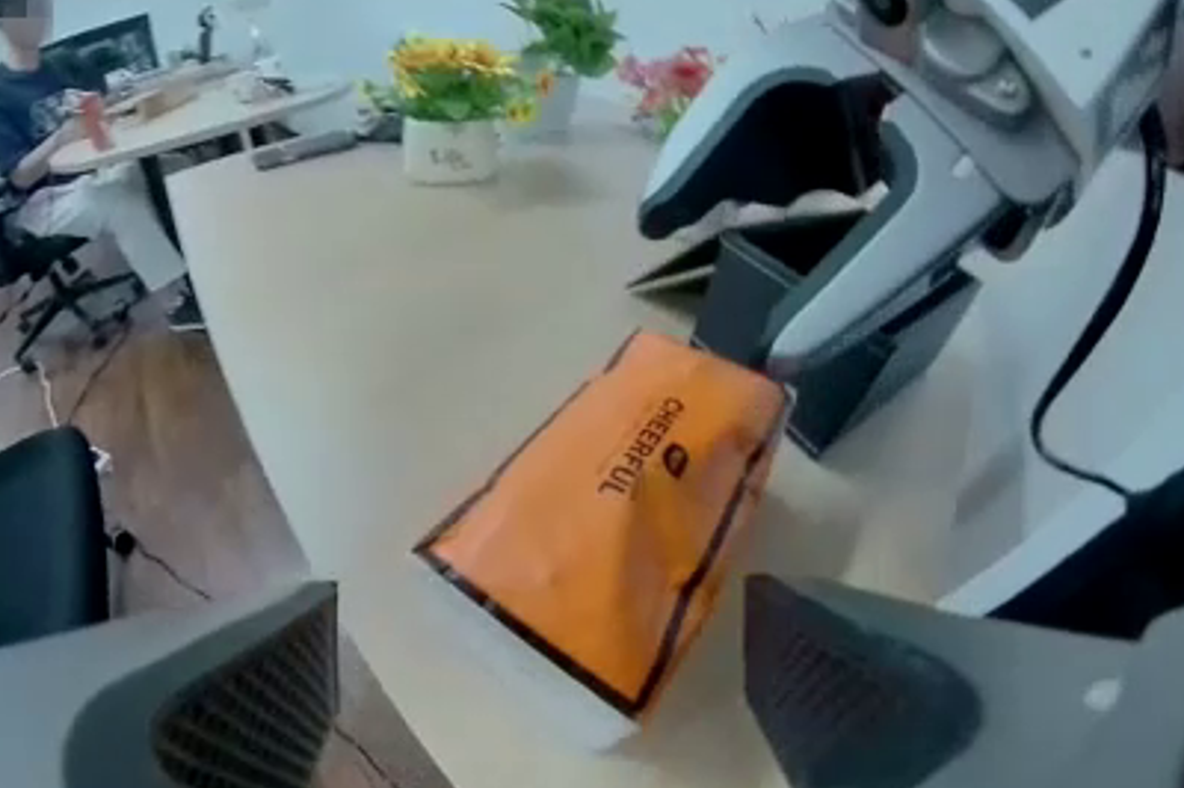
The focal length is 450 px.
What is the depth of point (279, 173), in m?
0.55
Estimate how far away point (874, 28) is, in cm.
10.4
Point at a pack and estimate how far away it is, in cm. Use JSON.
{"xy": [623, 513], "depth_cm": 13.4}
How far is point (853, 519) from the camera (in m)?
0.22
